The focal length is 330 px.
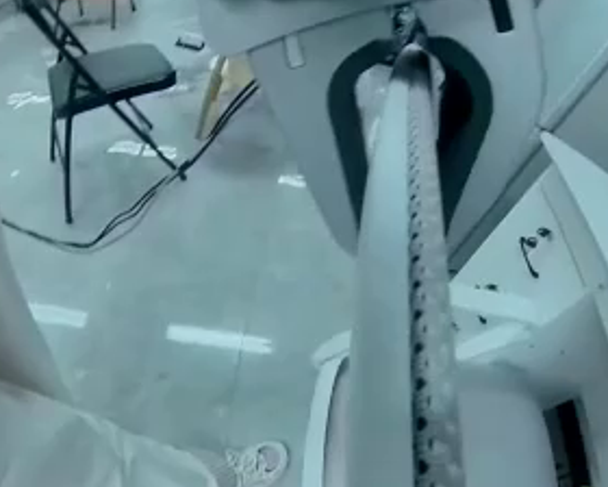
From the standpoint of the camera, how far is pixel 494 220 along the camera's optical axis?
1046 mm

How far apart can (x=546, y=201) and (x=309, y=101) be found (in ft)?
2.17

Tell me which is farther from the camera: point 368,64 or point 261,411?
point 261,411

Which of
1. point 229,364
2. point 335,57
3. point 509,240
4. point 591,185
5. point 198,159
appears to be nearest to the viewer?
point 335,57

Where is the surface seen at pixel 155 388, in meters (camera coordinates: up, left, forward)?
(-0.349, 0.411, 0.819)

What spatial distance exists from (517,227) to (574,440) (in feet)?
2.92

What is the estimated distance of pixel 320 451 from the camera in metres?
0.40

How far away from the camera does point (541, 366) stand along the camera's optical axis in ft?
1.92

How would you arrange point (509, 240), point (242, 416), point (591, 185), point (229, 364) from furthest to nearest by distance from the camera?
point (229, 364)
point (242, 416)
point (509, 240)
point (591, 185)

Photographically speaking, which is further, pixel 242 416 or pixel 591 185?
pixel 242 416

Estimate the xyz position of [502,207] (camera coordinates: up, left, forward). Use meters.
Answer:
(0.158, -0.653, 1.001)

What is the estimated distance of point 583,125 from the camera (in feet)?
2.42

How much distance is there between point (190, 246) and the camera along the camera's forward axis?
1140 mm

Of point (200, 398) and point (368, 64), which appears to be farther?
point (200, 398)

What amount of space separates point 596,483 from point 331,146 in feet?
4.30

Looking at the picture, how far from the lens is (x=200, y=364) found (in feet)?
2.88

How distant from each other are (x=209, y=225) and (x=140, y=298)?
350 mm

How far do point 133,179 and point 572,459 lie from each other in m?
1.98

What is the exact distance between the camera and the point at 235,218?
49.38 inches

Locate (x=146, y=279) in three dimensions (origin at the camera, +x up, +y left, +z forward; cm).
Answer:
(-8.9, 49.0, 103.9)

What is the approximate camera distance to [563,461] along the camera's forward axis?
2.428ft

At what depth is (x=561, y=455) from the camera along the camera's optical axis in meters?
0.76

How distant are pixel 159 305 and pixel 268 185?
64.3 cm
